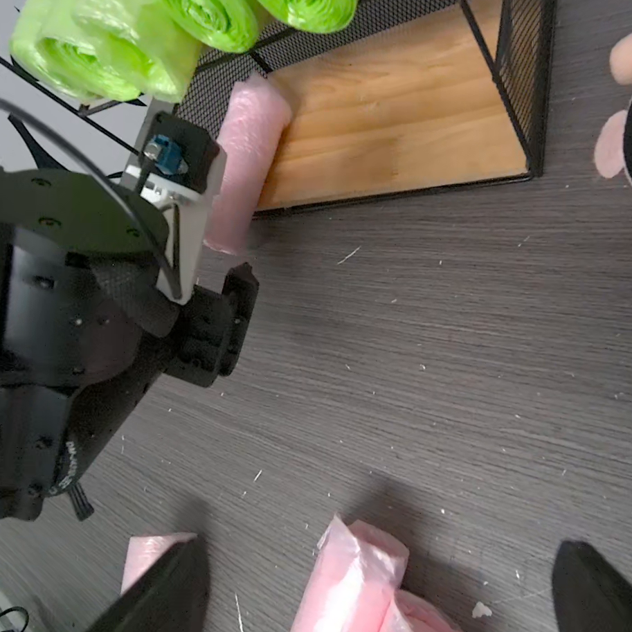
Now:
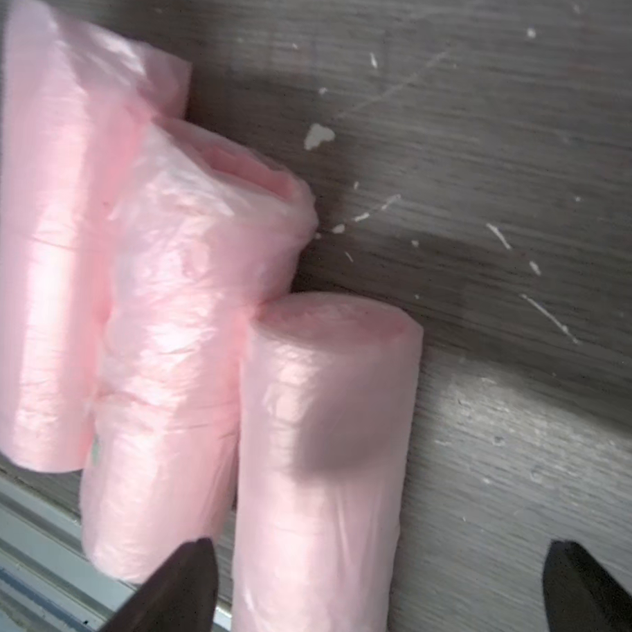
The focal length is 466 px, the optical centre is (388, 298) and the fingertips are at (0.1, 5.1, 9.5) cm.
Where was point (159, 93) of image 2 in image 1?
[397, 579]
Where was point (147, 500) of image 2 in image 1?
out of view
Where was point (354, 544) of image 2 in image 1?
out of view
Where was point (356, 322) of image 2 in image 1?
out of view
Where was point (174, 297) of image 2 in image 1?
out of view
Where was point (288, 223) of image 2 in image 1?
out of view
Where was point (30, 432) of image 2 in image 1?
out of view
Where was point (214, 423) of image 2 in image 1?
out of view
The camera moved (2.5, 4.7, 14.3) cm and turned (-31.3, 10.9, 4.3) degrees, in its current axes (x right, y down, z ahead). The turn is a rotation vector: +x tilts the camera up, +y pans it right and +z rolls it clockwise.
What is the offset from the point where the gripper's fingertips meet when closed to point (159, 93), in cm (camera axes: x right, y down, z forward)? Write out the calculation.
Match in image 1: (397, 579)
Lens distortion: small, but non-square pixels can throw off triangulation
Estimated depth ~ 13.5 cm
Right of the camera ~ -6.6 cm
Down from the camera ~ -5.5 cm
Offset = (right, down, depth) - fingertips = (-6.6, -5.5, 13.5) - (0.1, 5.1, 9.5) = (-6.7, -10.6, 4.0) cm
Is that point where the fingertips would close? no
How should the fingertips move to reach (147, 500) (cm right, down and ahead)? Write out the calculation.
Match in image 1: out of view, so can't triangulate
Estimated depth ~ 14.8 cm
Right of the camera ~ -7.6 cm
Down from the camera ~ 6.0 cm
Offset = (right, down, depth) - fingertips = (-7.6, 6.0, 14.8) - (0.1, 5.1, 9.5) = (-7.7, 0.9, 5.3) cm
Is that point where the fingertips would close? no
